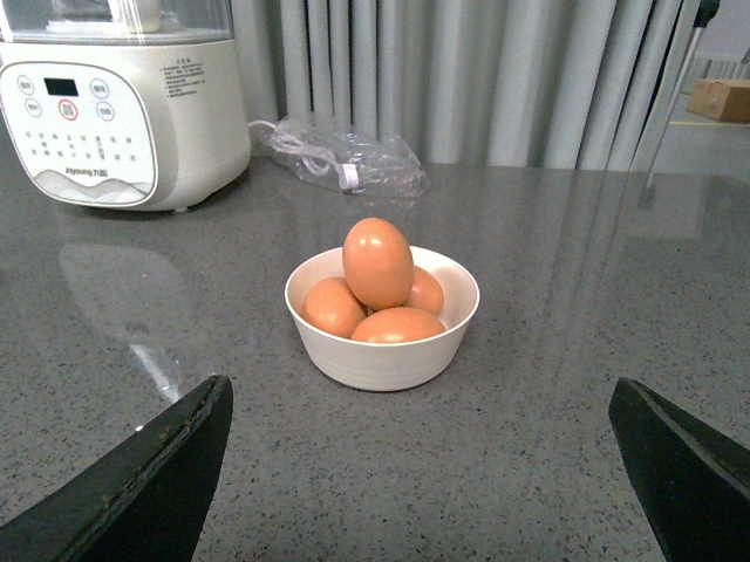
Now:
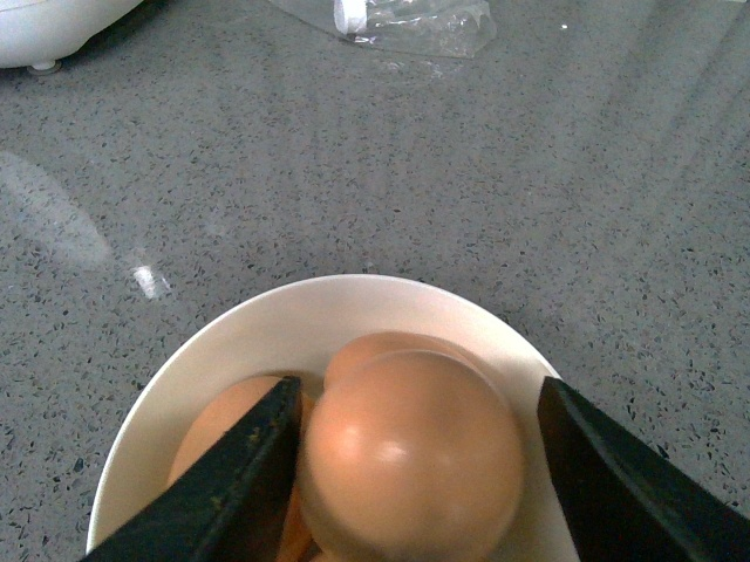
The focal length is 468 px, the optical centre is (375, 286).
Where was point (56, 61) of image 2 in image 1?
[188, 207]
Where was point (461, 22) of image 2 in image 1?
[410, 179]
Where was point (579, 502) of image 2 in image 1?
on the gripper
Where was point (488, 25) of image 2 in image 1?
[425, 180]
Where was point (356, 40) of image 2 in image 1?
[353, 192]
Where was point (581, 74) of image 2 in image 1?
[480, 200]
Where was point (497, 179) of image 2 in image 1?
[436, 241]
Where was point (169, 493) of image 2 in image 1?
on the gripper
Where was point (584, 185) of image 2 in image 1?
[482, 241]
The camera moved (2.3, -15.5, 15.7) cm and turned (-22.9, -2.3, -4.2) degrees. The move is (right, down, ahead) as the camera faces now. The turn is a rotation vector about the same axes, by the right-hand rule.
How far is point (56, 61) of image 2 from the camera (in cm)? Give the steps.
Same point in image 1: (188, 207)
Lens distortion: small
With the camera's turn undone = (188, 207) rotated by (22.9, 2.3, 4.2) degrees = (194, -25)
Disparity in x = 194 − 56 = 138 px
Pixels from centre = 194 − 375 = -181 px
Depth = (focal length × move right − pixels from centre × move ahead) / disparity = (468 × 2.3 − (-181) × 15.7) / 138 = (1076.4 − (-2841.7)) / 138 = 3918.1 / 138 = 28.4 cm
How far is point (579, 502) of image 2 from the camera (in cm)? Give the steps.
Same point in image 1: it moves with the camera, so can't triangulate
Depth by eye ≈ 8.2 cm
